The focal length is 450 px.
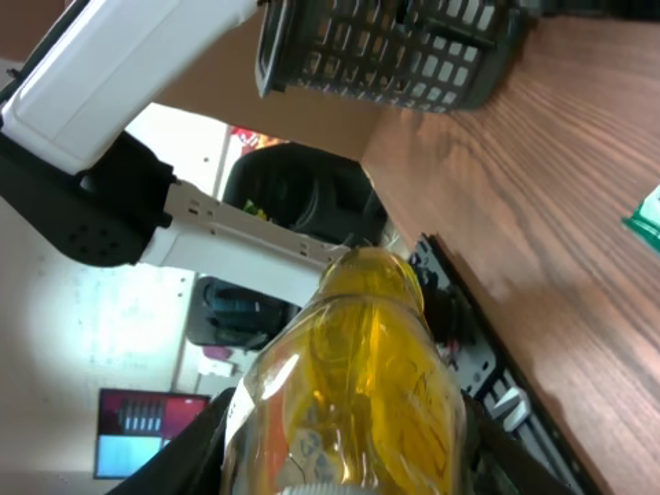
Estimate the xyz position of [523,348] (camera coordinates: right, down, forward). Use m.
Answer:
(0.190, 0.099, 0.429)

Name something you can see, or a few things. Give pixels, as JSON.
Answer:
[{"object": "bottle", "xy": [351, 371]}]

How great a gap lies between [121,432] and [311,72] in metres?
1.512

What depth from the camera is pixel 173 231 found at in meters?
0.347

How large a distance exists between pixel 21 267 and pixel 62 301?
1.083 ft

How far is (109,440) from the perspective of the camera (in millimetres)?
1563

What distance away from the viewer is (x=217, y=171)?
261.1 centimetres

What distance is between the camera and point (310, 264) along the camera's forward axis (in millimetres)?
414

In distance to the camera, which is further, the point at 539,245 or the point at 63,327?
the point at 63,327

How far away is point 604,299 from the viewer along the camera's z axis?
355mm

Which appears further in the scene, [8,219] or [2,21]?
[8,219]

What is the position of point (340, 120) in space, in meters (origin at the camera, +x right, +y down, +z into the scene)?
(0.022, -0.266, 0.932)

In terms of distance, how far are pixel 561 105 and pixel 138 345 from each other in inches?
133.72

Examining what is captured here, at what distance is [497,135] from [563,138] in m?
0.110

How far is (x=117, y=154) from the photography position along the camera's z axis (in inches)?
12.92

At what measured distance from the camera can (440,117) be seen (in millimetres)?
672

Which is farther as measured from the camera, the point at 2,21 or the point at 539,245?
the point at 2,21

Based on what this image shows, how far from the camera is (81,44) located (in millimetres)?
237
